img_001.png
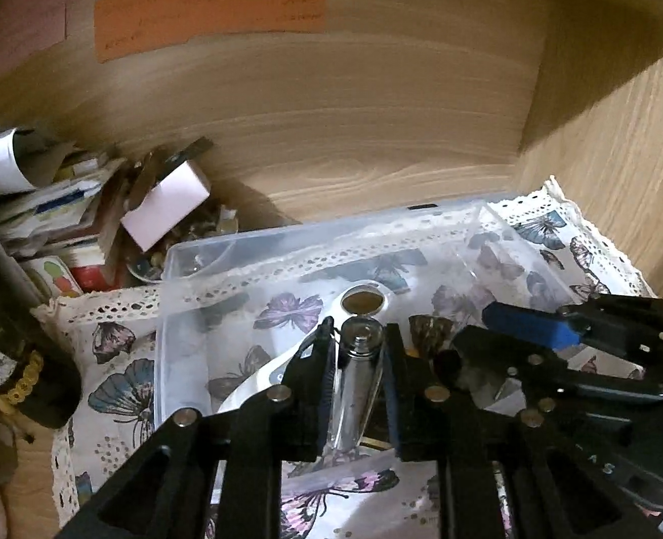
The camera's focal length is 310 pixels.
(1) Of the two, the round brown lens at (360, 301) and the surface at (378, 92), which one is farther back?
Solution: surface at (378, 92)
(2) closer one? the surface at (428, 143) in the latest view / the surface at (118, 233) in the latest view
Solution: surface at (118, 233) in the latest view
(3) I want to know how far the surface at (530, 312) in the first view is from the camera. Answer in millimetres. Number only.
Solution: 141
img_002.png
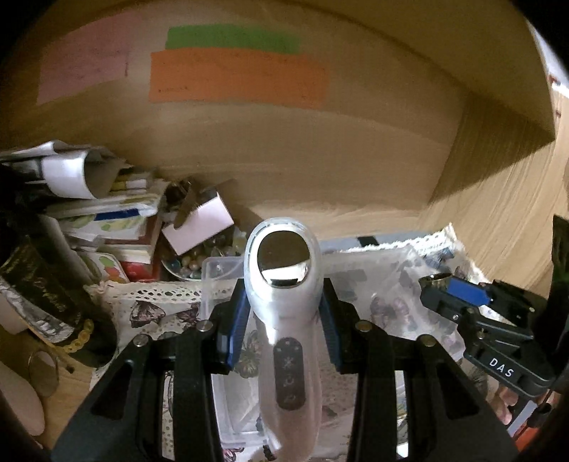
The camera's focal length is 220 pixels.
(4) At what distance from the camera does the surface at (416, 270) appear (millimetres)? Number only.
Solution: 329
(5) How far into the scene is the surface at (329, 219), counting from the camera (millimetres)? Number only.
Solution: 369
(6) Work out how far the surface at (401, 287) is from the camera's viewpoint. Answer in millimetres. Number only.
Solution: 295
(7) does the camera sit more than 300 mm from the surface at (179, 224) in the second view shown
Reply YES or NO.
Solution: NO
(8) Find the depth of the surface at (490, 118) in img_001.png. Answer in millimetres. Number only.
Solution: 341
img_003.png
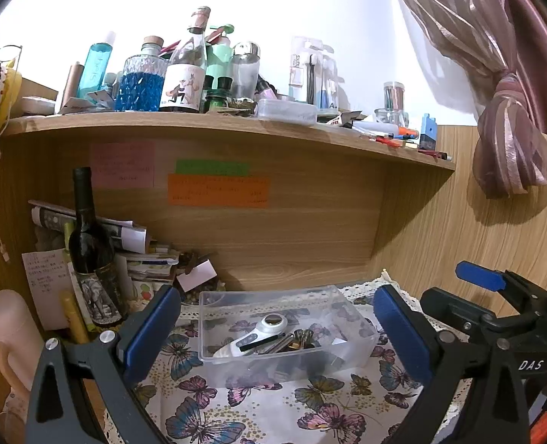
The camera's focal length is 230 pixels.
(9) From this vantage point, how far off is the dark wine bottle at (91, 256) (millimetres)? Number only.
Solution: 236
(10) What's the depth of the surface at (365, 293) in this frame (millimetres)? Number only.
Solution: 531
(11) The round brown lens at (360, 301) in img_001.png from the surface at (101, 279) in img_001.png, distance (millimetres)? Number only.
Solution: 195
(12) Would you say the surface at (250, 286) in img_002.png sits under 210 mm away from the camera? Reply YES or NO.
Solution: YES
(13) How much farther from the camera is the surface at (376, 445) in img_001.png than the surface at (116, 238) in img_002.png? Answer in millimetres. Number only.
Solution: 32
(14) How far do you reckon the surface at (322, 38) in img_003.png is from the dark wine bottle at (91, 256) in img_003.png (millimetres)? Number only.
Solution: 643
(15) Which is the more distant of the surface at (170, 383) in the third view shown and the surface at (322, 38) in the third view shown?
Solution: surface at (322, 38) in the third view shown
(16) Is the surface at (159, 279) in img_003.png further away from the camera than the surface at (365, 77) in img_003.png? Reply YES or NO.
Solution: NO
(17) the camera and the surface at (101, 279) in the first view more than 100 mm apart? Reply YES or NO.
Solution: YES
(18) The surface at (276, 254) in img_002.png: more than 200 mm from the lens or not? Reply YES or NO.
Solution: NO
